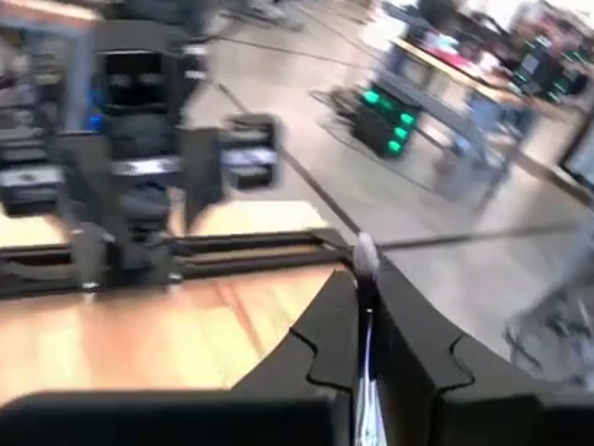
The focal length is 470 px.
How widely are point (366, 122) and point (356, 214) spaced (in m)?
1.211

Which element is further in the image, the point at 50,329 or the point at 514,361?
the point at 514,361

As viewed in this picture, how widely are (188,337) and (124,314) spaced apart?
0.274ft

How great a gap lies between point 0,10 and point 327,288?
1.711m

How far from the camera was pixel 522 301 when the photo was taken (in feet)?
8.424

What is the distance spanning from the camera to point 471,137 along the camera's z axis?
3350mm

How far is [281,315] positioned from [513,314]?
7.007 ft

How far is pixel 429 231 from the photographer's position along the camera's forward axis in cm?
288.8

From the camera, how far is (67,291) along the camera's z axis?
593 mm

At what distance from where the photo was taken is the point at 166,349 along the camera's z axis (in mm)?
571

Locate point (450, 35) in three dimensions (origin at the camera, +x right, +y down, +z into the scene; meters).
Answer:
(1.173, -1.425, 3.491)

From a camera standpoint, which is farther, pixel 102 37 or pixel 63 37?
pixel 63 37

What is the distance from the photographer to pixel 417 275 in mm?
2453

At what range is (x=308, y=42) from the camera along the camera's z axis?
5.790 metres

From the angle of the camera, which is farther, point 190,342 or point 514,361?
point 514,361

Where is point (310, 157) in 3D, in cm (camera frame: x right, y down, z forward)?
(9.4, -45.0, 323.6)

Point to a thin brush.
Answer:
(363,266)

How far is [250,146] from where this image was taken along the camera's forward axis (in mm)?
342
